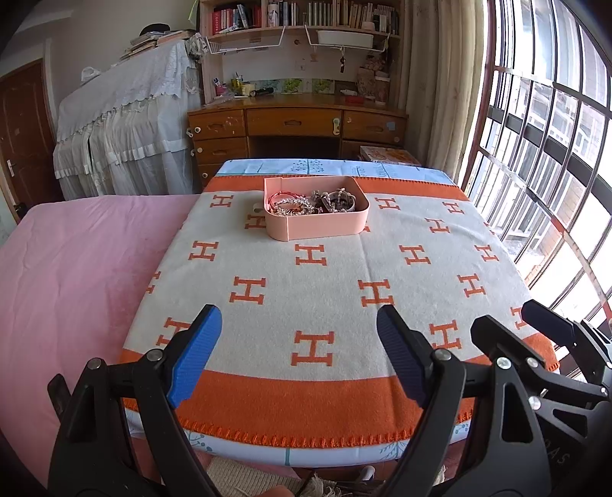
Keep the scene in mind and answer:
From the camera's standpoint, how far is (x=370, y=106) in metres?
1.041

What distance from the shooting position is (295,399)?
20.2 cm

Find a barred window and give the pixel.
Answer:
(547, 161)

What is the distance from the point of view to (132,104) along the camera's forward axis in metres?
0.983

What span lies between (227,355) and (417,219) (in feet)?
1.328

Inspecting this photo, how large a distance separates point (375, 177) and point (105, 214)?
95.2 cm

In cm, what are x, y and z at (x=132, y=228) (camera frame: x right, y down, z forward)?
(-53.1, -3.8, 61.1)

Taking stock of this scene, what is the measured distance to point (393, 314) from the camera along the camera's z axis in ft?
0.336

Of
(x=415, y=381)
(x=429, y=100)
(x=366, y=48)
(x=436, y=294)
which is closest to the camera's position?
(x=415, y=381)

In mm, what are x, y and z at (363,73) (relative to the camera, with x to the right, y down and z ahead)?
(409, -1074, 1199)

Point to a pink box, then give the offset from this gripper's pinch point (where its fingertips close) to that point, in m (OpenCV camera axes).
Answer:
[318,226], offset (0.028, -0.057, 0.239)

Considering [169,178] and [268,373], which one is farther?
[169,178]

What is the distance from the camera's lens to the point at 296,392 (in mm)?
209

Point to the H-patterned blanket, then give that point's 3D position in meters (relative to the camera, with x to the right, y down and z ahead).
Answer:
(325, 291), at (0.034, 0.068, 0.307)

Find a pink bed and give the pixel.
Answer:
(69, 268)

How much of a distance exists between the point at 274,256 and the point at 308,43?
5.150ft

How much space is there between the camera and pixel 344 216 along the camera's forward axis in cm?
36.2

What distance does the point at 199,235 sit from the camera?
0.391 meters

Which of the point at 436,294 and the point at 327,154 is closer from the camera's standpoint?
the point at 436,294

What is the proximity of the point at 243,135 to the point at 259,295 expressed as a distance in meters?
1.084

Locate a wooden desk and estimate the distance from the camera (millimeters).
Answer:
(298, 126), 1096 millimeters

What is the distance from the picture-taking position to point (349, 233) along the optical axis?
0.388 meters
